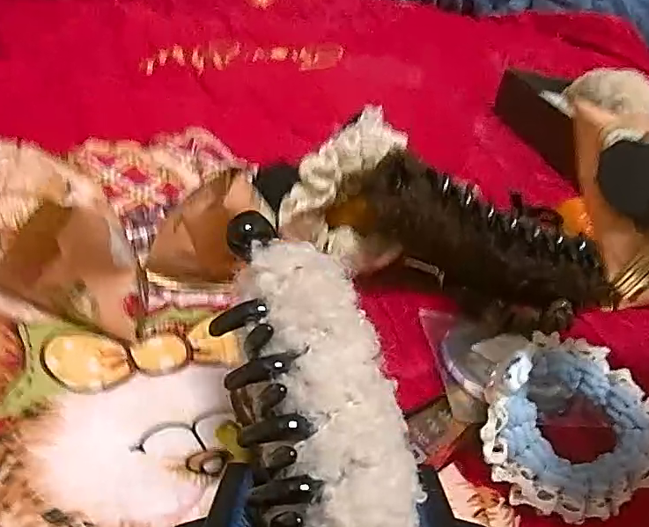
Q: Need the farther of point (511, 396) and point (383, 157) from the camera.
[a] point (383, 157)
[b] point (511, 396)
A: a
Q: Need the farther of point (624, 36) and point (171, 328) from the camera.
[a] point (624, 36)
[b] point (171, 328)
A: a
Q: Need the farther of point (195, 223) and point (558, 54) from the camera.
[a] point (558, 54)
[b] point (195, 223)
A: a
